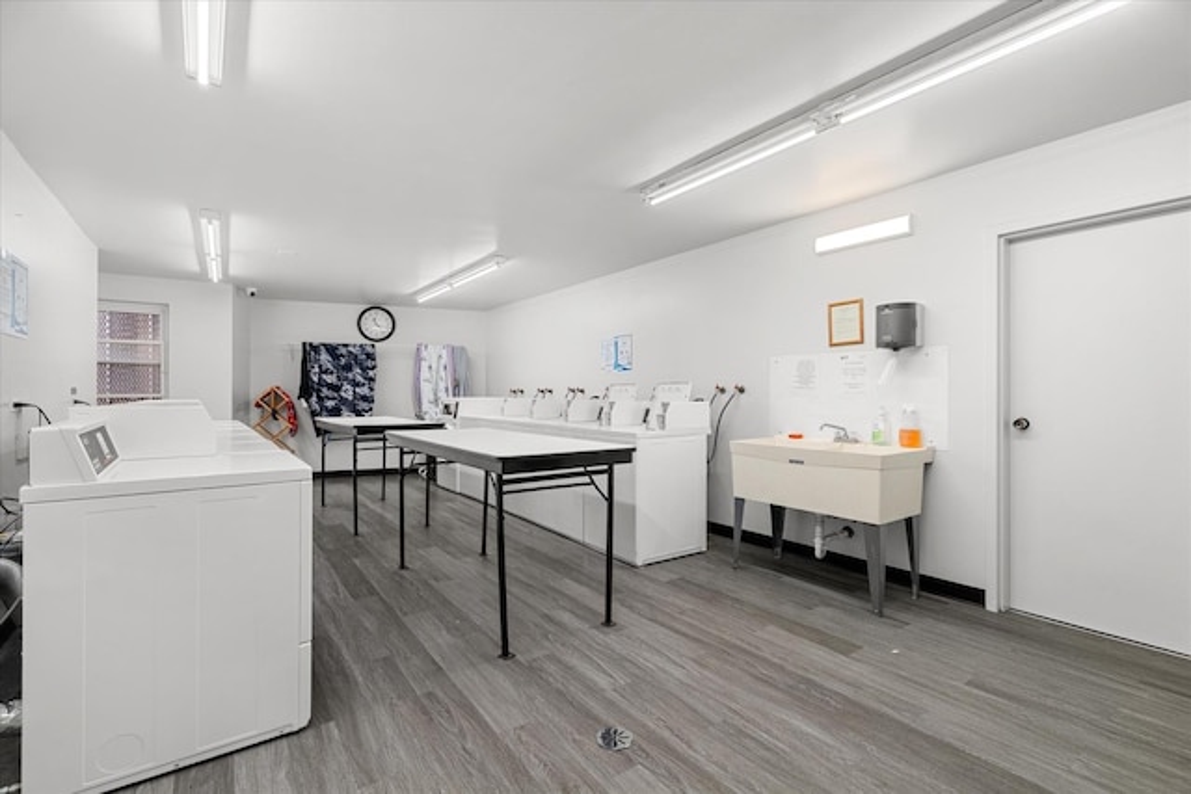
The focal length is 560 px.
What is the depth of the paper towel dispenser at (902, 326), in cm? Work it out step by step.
Opposite edges: (899, 301), (899, 351)
Actual span ≈ 29.1 cm
Span in pixels = 351 − 301 = 50 px
Depth = focal length × actual span ÷ span in pixels = 560 × 29.1 ÷ 50 = 325.9 cm
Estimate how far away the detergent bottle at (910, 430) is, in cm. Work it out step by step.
Opposite edges: (910, 406), (909, 448)
Actual span ≈ 25.8 cm
Span in pixels = √((910 − 909)² + (448 − 406)²) = 42 px
Depth = focal length × actual span ÷ span in pixels = 560 × 25.8 ÷ 42 = 344.0 cm
